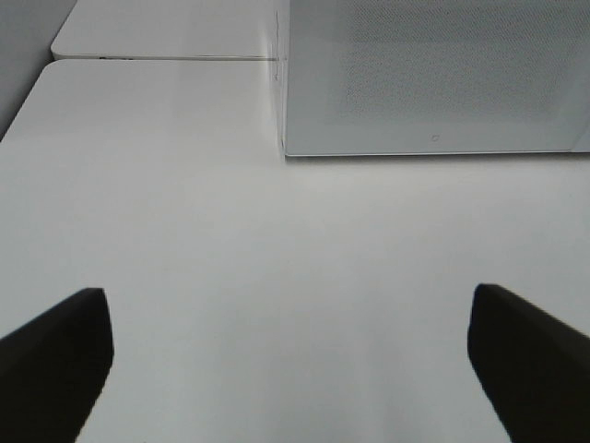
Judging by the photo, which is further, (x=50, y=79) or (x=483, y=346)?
(x=50, y=79)

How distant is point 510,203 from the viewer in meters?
0.474

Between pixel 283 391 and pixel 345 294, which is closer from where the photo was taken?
pixel 283 391

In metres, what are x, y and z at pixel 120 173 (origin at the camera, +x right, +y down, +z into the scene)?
(-0.191, -0.031, 0.504)

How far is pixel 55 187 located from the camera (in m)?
0.488

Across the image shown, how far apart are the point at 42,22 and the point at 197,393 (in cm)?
60.1

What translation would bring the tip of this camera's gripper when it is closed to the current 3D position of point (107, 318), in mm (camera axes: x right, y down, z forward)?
(-47, -2, -5)

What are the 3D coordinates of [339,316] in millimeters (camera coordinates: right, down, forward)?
(39, 97, 385)

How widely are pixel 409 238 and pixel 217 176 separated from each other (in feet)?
0.706

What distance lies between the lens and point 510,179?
49.8cm

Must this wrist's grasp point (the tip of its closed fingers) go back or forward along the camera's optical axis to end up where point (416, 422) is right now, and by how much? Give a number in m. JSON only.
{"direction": "forward", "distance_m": 0.207}

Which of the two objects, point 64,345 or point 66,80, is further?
point 66,80

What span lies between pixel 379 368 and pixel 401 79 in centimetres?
26.4

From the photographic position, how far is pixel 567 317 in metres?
0.385

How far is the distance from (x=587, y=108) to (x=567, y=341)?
0.478 m

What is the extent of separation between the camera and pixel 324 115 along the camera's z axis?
1.513 feet

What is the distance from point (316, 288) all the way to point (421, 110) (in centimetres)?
21.3

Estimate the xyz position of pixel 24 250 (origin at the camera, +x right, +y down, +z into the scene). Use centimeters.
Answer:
(-25.3, 4.6, 43.2)

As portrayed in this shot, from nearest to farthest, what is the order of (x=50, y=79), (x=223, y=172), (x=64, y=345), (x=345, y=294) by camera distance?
(x=64, y=345) → (x=345, y=294) → (x=223, y=172) → (x=50, y=79)

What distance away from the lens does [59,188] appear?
487 mm

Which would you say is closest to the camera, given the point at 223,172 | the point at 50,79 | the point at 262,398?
the point at 262,398

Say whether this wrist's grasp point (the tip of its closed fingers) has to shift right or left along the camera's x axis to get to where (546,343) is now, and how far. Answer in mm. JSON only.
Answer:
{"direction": "right", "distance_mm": 50}

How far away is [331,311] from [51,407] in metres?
0.312

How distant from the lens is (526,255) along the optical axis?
42.9 centimetres

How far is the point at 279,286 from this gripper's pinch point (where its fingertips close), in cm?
28.8

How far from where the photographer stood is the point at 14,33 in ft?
1.953

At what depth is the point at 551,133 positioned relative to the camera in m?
0.497
